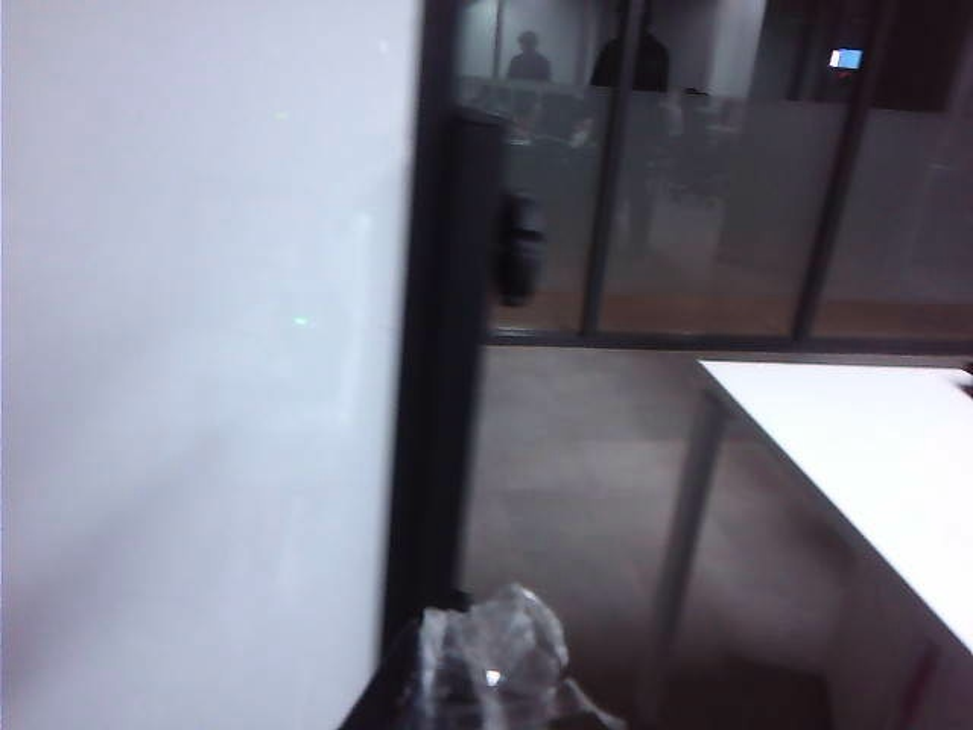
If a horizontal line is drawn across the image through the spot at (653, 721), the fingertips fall above it.
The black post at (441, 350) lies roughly 20 cm from the fingertips.
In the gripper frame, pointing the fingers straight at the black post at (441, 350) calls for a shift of 2 cm to the left and 7 cm down.
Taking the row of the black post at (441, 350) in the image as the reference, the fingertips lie below it.
